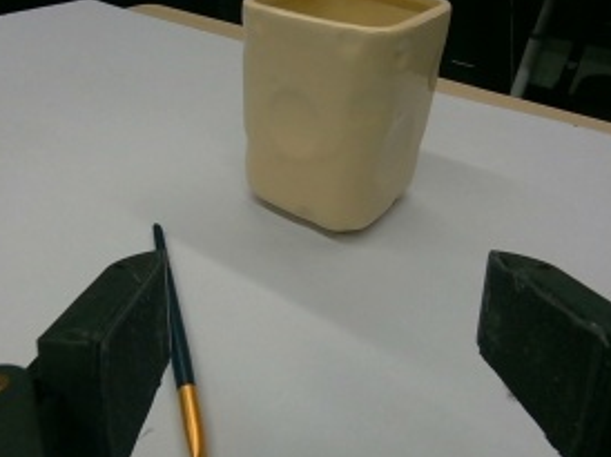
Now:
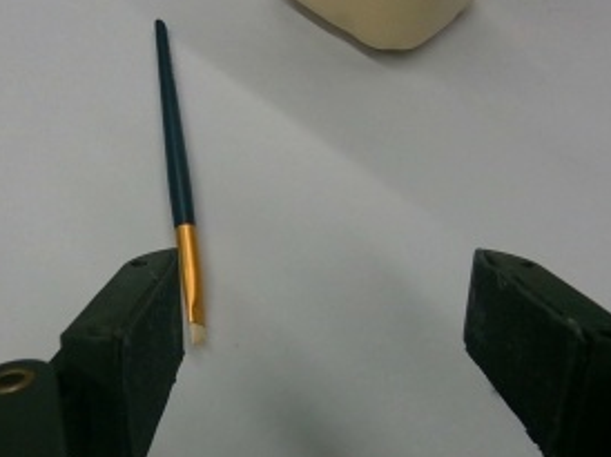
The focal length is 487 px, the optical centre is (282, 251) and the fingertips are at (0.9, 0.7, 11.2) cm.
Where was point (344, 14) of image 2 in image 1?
[306, 206]
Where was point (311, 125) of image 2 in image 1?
[288, 295]
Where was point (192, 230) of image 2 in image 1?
[193, 389]
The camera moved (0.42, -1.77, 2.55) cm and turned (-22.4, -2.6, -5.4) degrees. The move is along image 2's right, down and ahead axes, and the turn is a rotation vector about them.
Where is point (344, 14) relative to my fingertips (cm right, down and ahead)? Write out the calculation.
Same point in image 1: (306, 206)
Lens distortion: small, but the shift is too small to rely on once the turn is undone
Estimated depth ~ 20.9 cm
Right of the camera = (x - centre x) * depth / focal length = (344 - 282) * 20.9 / 487 = 2.7 cm
Down from the camera = (y - centre y) * depth / focal length = (14 - 251) * 20.9 / 487 = -10.2 cm
From the fingertips = (right, down, depth) - fingertips = (2.7, -10.2, 20.9) - (0.9, 0.7, 11.2) = (1.8, -10.9, 9.7) cm
Would the fingertips close on that exact spot? no
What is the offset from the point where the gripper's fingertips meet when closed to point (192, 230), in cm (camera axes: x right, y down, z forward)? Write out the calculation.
Same point in image 1: (193, 389)
Lens distortion: small
Without the rotation = (193, 389) rotated by (22.4, 2.6, 5.4) degrees = (215, 187)
Shift in y = 187 - 230 = -43 px
Pixels from centre = 187 - 251 = -64 px
Depth = (focal length * move down - pixels from centre * move ahead) / shift = (487 * (-1.77) - (-64) * 2.55) / (-43) = (-861.99 - (-163.2)) / (-43) = -698.79 / (-43) = 16.3 cm
Right of the camera = (x - centre x) * depth / focal length = (192 - 282) * 16.3 / 487 = -3.0 cm
Down from the camera = (y - centre y) * depth / focal length = (230 - 251) * 16.3 / 487 = -0.7 cm
From the fingertips = (right, down, depth) - fingertips = (-3.0, -0.7, 16.3) - (0.9, 0.7, 11.2) = (-3.9, -1.4, 5.1) cm
Would the fingertips close on that exact spot? no
